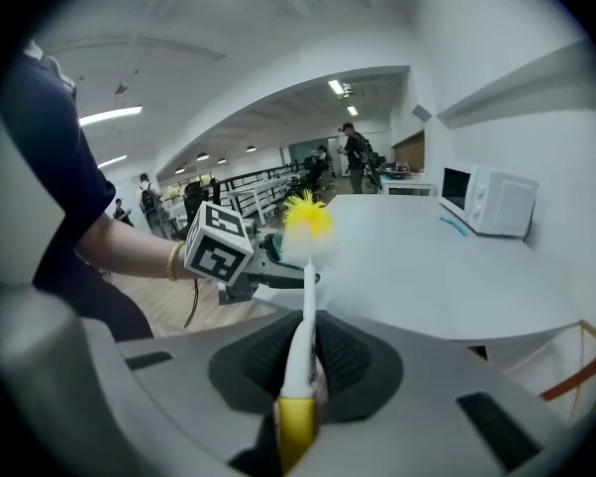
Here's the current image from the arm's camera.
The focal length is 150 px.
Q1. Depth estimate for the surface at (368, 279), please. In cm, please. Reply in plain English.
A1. The camera is separated from the surface at (368, 279) by 33.0 centimeters.

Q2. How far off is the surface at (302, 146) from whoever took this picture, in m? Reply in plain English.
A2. From the viewpoint of this photo, the surface at (302, 146) is 4.841 meters away.

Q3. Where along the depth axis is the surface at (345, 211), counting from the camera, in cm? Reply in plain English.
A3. The surface at (345, 211) has a depth from the camera of 77.1 centimeters.

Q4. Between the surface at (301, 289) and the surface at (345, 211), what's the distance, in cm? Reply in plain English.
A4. The actual distance between the surface at (301, 289) and the surface at (345, 211) is close to 55.9 centimeters.

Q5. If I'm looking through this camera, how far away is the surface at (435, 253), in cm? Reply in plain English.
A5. The camera sees the surface at (435, 253) at a depth of 34.5 centimeters.

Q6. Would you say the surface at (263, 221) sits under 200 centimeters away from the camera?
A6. No

